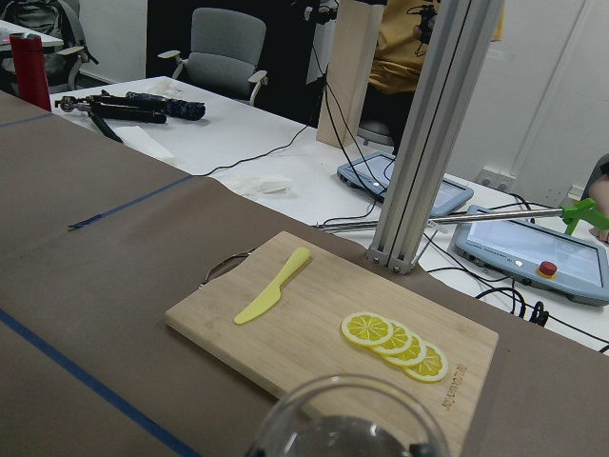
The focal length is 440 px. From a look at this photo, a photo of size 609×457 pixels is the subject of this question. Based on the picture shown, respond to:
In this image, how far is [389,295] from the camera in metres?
0.575

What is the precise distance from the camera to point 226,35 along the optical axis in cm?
247.5

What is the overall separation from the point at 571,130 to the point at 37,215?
227.8 centimetres

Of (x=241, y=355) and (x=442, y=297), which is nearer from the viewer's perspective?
(x=241, y=355)

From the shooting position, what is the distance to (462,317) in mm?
559

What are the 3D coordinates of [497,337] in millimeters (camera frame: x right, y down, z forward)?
(234, 135, 538)

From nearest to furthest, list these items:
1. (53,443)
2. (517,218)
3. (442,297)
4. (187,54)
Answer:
(53,443) → (442,297) → (517,218) → (187,54)

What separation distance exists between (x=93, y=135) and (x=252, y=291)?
0.574 metres

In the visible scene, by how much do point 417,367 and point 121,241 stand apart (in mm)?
425

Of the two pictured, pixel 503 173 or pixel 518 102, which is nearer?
pixel 518 102

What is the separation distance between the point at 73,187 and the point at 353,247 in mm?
464

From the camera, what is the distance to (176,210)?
70.2cm

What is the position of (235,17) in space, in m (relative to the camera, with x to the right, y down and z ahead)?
(-0.387, -1.154, 2.424)

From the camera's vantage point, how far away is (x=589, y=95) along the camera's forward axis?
6.651ft

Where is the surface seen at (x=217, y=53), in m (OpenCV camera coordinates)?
(-0.507, -0.996, 2.530)

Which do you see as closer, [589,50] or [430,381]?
[430,381]

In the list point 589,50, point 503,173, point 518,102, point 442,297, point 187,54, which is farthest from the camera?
point 187,54

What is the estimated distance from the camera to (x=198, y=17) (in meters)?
2.462

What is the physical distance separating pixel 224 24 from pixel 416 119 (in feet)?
7.340

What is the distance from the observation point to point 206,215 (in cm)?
70.5

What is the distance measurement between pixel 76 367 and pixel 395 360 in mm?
327

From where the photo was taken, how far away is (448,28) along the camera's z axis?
48.1cm

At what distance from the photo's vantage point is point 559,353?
0.555 m
